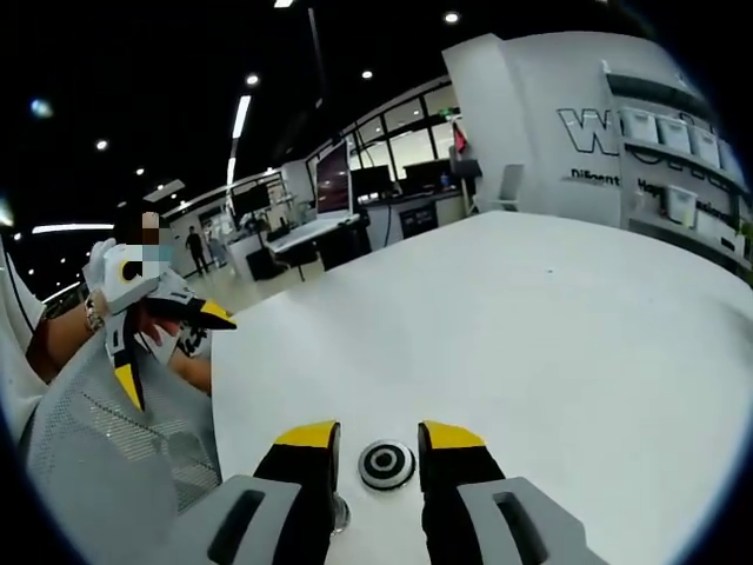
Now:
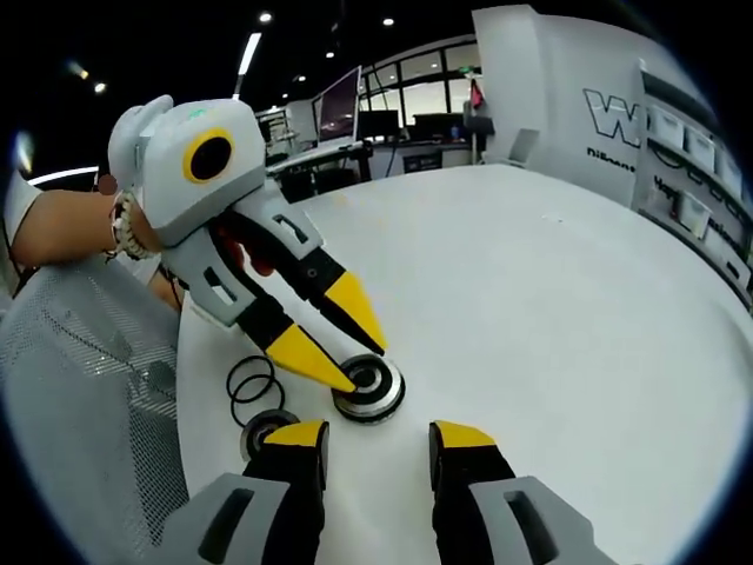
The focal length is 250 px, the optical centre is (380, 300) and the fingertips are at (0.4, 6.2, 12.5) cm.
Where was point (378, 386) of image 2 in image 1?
[394, 465]
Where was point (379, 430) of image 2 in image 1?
[396, 495]
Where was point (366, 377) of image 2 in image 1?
[385, 459]
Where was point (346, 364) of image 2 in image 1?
[369, 449]
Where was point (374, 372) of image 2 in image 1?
[391, 455]
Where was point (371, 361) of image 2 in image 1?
[388, 447]
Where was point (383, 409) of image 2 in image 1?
[399, 480]
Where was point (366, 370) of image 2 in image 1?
[384, 453]
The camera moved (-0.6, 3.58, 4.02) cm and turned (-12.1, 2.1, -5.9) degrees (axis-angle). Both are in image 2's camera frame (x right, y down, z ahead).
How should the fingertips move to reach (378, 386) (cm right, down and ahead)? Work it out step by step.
In image 1: (394, 465)
Lens distortion: too large to triangulate
Estimated depth ≈ 13.2 cm
Right of the camera ≈ -0.1 cm
Down from the camera ≈ 4.8 cm
From the fingertips = (right, down, depth) − fingertips = (-0.1, 4.8, 13.2) − (0.4, 6.2, 12.5) = (-0.5, -1.4, 0.7) cm
Between the fingers? maybe
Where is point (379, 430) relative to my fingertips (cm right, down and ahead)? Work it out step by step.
In image 1: (396, 495)
Lens distortion: too large to triangulate
Estimated depth ≈ 13.1 cm
Right of the camera ≈ 0.0 cm
Down from the camera ≈ 7.5 cm
From the fingertips = (right, down, depth) − fingertips = (0.0, 7.5, 13.1) − (0.4, 6.2, 12.5) = (-0.4, 1.3, 0.6) cm
Between the fingers? maybe
